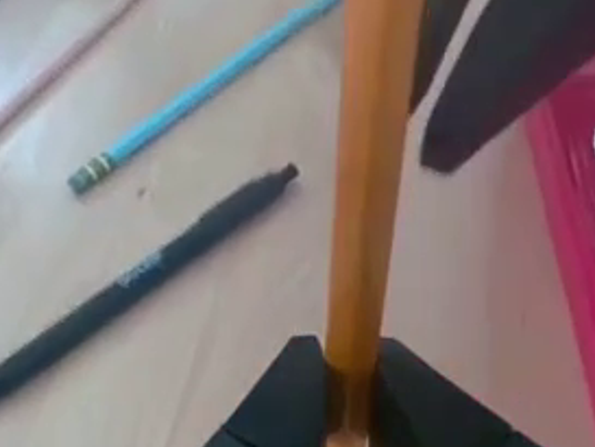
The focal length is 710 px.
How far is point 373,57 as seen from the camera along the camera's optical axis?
0.070 meters

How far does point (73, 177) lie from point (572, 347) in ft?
0.651

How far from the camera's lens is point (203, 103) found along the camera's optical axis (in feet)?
1.046

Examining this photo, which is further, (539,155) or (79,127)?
(79,127)

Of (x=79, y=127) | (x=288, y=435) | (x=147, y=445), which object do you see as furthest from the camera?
(x=79, y=127)

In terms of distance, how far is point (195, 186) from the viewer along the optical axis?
0.933 feet

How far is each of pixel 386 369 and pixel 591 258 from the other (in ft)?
0.561

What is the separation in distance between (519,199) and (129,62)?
197 millimetres

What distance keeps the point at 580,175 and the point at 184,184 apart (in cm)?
15.2

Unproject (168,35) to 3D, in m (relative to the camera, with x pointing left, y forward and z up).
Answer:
(0.064, 0.358, 0.093)

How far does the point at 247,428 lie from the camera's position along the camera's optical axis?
0.073 m

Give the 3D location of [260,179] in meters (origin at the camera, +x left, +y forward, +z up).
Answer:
(0.014, 0.274, 0.016)

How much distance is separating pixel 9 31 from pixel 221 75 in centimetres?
13.7

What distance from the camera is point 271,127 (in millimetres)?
303

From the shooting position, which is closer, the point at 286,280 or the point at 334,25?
the point at 286,280

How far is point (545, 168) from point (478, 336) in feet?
0.248

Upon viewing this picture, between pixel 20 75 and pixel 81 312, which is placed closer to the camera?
pixel 81 312

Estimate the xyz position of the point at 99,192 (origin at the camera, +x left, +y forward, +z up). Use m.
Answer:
(0.081, 0.289, 0.012)

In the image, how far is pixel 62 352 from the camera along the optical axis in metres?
0.236

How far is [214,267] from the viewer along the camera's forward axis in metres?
0.256

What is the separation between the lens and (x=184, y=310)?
24.5cm

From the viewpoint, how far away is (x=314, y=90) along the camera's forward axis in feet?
1.038

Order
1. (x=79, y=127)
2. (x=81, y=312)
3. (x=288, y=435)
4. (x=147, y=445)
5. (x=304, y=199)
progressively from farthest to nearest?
1. (x=79, y=127)
2. (x=304, y=199)
3. (x=81, y=312)
4. (x=147, y=445)
5. (x=288, y=435)
